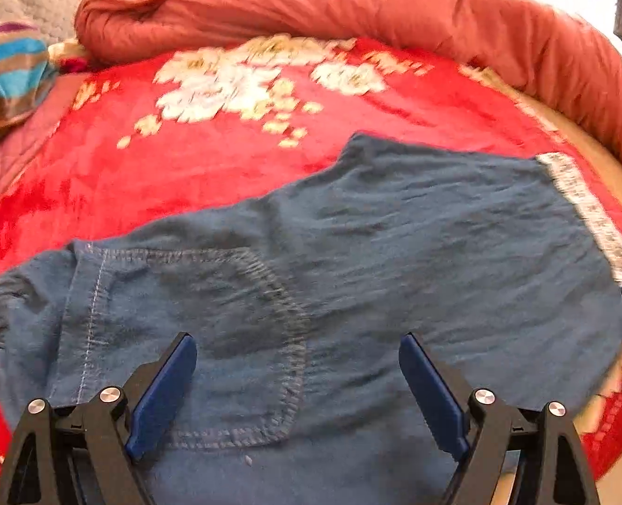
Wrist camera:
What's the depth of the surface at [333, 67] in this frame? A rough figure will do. approximately 36 cm
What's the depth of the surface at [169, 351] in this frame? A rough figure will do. approximately 9 cm
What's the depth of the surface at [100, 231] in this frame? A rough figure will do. approximately 18 cm
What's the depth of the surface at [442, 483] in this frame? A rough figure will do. approximately 8 cm
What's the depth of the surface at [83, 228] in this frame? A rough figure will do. approximately 18 cm
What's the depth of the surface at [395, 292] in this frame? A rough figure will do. approximately 14 cm
